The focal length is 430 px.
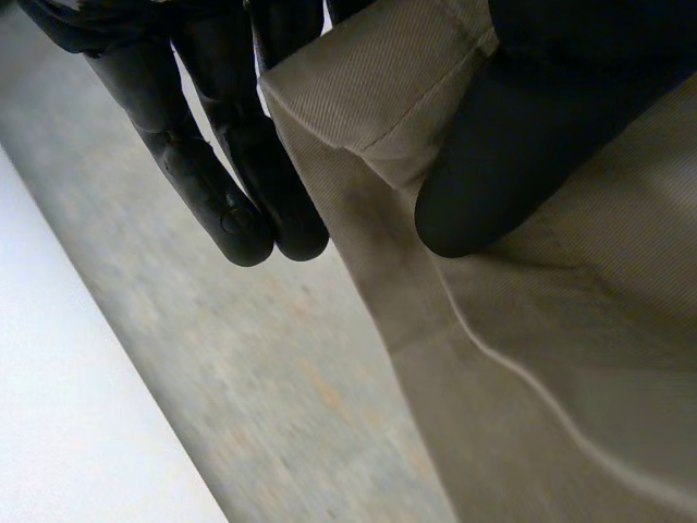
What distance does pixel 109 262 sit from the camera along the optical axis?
765 millimetres

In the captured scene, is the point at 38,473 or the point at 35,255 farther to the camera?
the point at 35,255

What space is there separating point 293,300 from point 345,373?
143mm

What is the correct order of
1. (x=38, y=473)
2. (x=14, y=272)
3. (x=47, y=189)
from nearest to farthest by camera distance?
1. (x=38, y=473)
2. (x=14, y=272)
3. (x=47, y=189)

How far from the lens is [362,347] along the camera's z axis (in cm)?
65.1

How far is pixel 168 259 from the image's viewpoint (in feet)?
2.454

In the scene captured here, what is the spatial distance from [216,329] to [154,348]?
111mm

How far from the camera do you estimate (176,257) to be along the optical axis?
0.746m

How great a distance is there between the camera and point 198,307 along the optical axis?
715 mm

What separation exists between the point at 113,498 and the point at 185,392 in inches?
7.86

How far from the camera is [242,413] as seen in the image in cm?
65.9

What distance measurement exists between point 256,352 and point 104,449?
0.778 feet

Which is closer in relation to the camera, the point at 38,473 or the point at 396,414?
the point at 38,473

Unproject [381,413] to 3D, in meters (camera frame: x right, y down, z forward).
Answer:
(0.047, 0.216, 0.622)

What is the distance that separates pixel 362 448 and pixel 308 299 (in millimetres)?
237

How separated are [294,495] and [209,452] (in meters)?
0.146

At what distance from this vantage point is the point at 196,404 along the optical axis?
0.672 metres

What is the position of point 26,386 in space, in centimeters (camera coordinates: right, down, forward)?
(-37.1, 13.9, 48.7)

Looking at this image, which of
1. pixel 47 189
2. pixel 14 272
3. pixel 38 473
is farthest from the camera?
pixel 47 189

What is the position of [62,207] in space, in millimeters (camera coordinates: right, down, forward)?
(-551, -111, 815)

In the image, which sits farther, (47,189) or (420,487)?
(47,189)

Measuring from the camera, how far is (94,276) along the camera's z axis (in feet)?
2.495

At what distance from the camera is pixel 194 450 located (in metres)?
0.654
